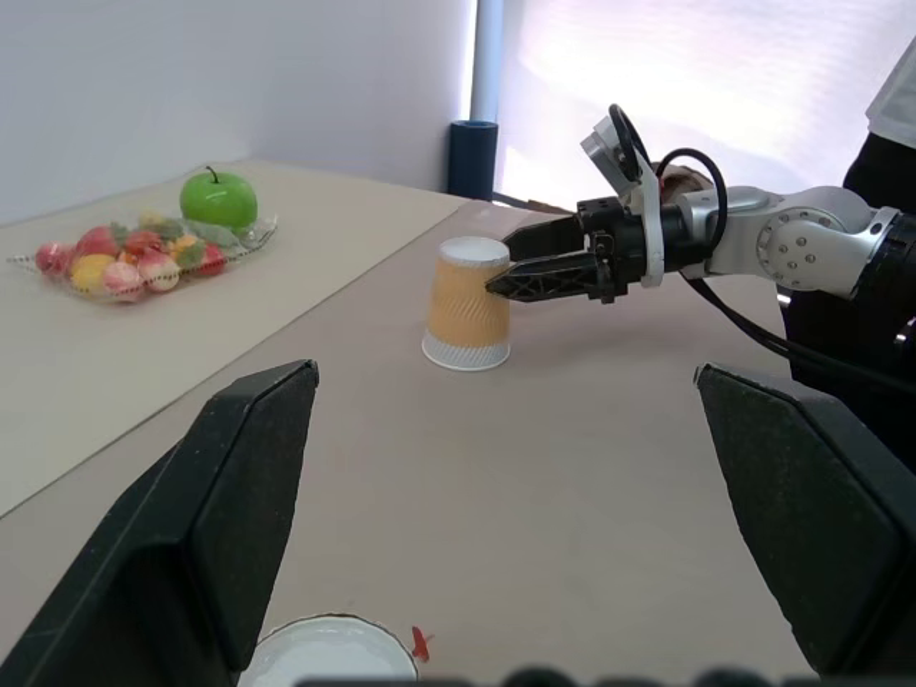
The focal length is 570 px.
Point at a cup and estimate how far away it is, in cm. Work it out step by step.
Pixel: (465, 339)
Endpoints: (465, 238), (465, 369)
Size in pixels = 369 - 238 = 131 px
Actual size ≈ 10.2 cm
Depth = focal length × actual size / size in pixels = 570 × 10.2 / 131 = 44.4 cm
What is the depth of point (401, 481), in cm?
32.5
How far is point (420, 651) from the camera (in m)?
0.24
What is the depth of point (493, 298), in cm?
42.1
